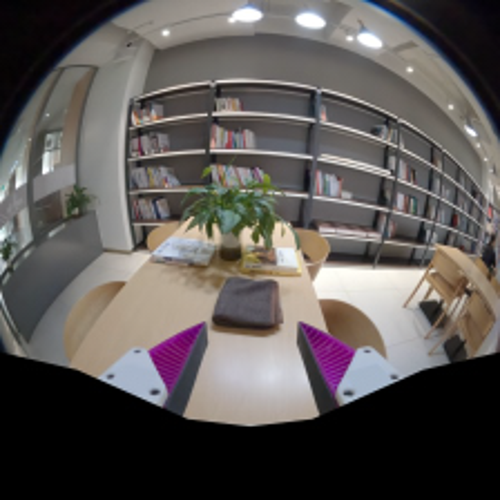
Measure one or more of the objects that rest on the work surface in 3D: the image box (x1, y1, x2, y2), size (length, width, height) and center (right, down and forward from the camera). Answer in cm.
1. dark brown folded cloth: [212, 277, 283, 328]; [18.0, 16.4, 4.2]; [0.0, 15.5, 54.8] cm

